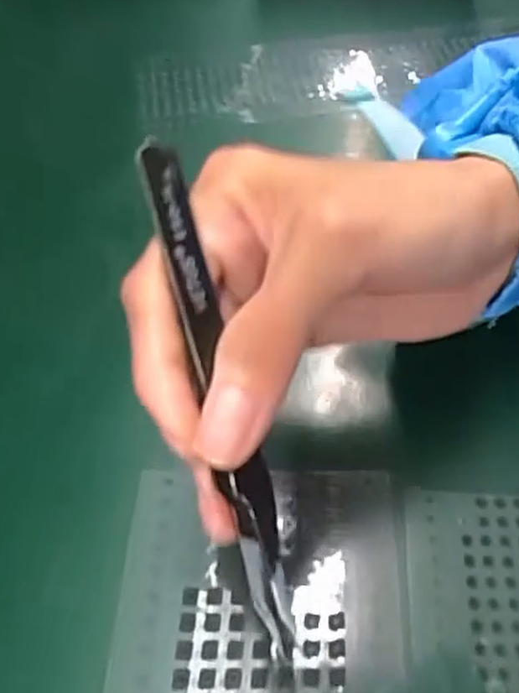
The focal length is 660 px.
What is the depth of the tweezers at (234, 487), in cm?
14.9
